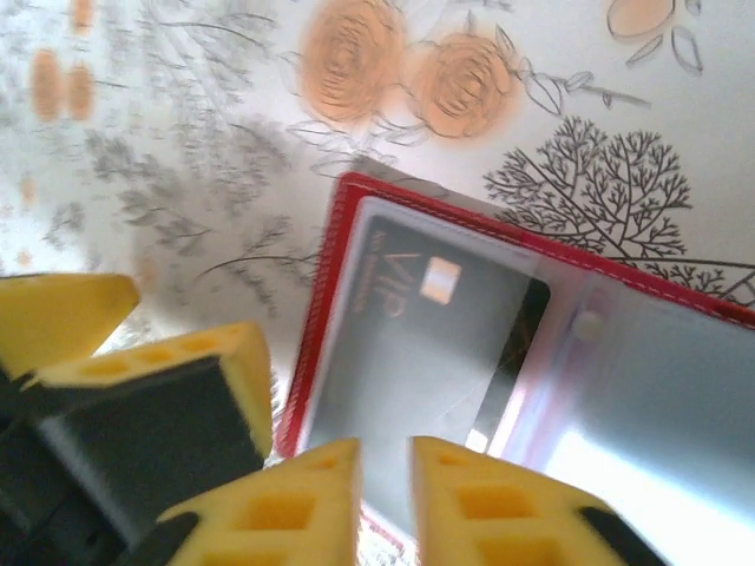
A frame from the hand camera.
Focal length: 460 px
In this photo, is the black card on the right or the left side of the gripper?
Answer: right
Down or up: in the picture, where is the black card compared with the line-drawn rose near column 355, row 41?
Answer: down
